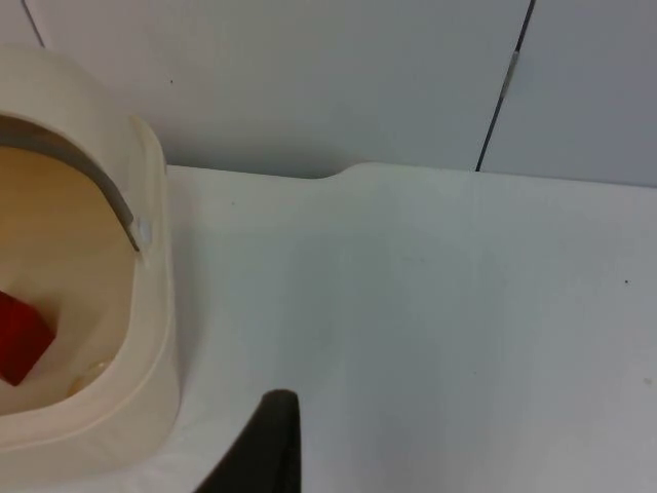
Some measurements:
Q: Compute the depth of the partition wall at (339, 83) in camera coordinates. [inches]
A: 21.3 inches
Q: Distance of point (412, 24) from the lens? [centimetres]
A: 48.0 centimetres
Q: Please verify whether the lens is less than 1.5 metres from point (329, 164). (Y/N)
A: Y
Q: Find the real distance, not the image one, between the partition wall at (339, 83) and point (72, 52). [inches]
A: 9.2 inches
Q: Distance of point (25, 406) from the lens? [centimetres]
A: 48.5 centimetres
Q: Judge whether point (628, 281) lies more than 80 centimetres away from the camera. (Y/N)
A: N
